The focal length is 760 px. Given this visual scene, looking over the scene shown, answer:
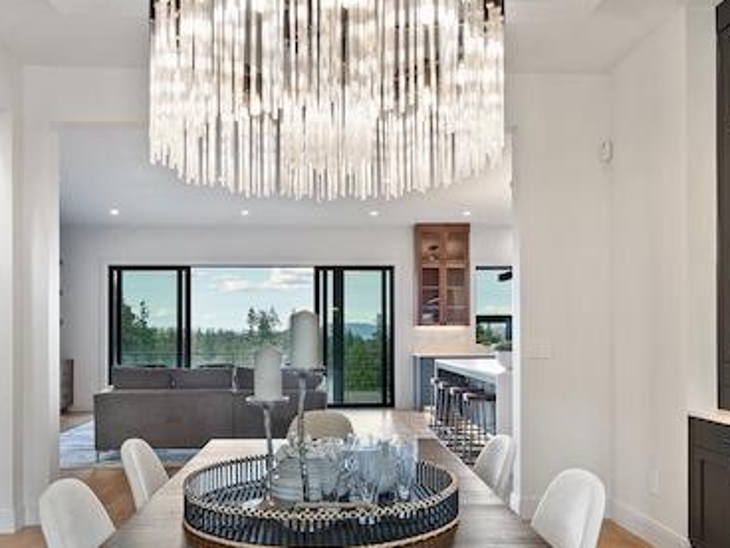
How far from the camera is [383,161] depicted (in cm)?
254

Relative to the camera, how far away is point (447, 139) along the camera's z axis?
240cm

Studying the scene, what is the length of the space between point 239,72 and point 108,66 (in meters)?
2.83

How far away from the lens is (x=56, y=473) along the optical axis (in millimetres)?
4595

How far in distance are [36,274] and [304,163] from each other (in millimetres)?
2765

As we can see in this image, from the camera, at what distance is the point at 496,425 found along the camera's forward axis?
6056 millimetres

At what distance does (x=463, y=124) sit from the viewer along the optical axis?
2.28 m

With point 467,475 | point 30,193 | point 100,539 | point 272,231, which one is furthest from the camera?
point 272,231

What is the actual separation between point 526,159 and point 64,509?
3.61m

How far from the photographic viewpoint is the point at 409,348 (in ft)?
35.9

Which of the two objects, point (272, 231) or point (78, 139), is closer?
point (78, 139)

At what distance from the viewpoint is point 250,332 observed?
1128 cm

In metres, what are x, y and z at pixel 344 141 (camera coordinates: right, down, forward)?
(-0.06, -0.40, 2.32)

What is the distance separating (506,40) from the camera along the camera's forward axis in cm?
416

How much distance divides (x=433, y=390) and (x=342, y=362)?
1581 mm

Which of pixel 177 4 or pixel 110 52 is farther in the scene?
pixel 110 52

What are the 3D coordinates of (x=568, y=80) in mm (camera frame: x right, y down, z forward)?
(1255, -1193, 4771)

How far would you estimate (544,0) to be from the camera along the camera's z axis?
3.89 m

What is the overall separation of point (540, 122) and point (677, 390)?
1.83m

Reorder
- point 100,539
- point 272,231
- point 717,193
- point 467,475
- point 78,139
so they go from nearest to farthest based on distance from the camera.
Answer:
point 100,539 → point 467,475 → point 717,193 → point 78,139 → point 272,231

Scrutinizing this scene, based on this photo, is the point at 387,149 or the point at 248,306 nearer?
the point at 387,149

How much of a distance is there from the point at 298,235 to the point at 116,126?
6486 millimetres

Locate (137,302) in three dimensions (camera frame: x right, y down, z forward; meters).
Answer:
(-3.38, 0.43, 11.13)
